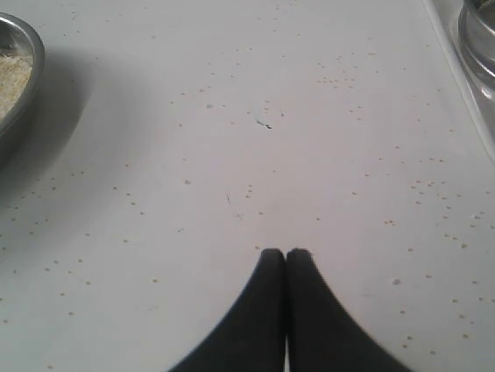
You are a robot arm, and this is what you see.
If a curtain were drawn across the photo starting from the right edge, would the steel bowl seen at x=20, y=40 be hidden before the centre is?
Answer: no
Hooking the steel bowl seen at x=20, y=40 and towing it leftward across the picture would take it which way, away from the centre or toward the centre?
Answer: away from the centre
